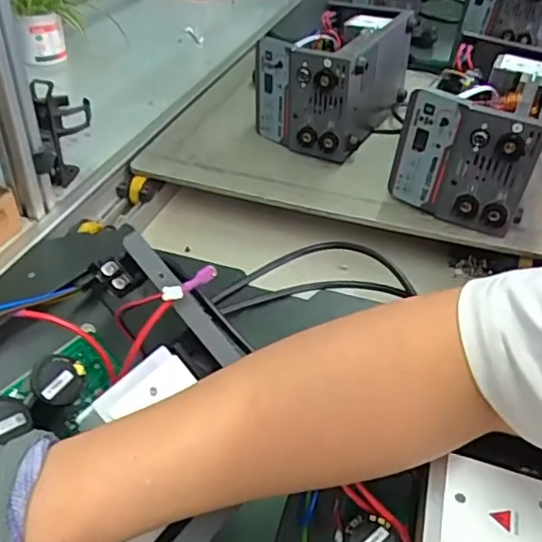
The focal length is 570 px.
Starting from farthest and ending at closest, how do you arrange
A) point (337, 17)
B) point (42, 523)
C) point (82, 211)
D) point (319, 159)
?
point (337, 17) > point (319, 159) > point (82, 211) > point (42, 523)

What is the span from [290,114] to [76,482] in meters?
0.719

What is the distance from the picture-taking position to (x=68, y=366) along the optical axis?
0.316m

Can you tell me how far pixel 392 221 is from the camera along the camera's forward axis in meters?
0.772

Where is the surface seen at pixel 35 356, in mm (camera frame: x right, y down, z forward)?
(-157, 57, 380)

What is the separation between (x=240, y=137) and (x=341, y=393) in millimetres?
738

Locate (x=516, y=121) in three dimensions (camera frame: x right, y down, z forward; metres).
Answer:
(0.283, -0.172, 0.665)

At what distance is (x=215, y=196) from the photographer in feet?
2.715

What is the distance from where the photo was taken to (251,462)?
25.7 cm

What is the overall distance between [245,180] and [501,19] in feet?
2.913

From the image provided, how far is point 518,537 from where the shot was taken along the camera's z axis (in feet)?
0.937

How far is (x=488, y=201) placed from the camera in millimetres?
723

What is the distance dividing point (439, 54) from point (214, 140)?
707 mm

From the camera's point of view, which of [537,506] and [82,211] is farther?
[82,211]

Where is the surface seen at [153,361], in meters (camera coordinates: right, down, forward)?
(-0.067, 0.052, 0.329)

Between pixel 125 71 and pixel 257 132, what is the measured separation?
46.9cm

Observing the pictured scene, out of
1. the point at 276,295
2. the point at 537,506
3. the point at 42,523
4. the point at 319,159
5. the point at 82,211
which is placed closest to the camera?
the point at 42,523

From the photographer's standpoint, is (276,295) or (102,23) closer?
(276,295)

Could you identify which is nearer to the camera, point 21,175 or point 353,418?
point 353,418

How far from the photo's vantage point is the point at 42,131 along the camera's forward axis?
0.699 m

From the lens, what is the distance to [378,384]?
0.264m

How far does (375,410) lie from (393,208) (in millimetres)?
567

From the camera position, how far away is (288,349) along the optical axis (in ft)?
0.920
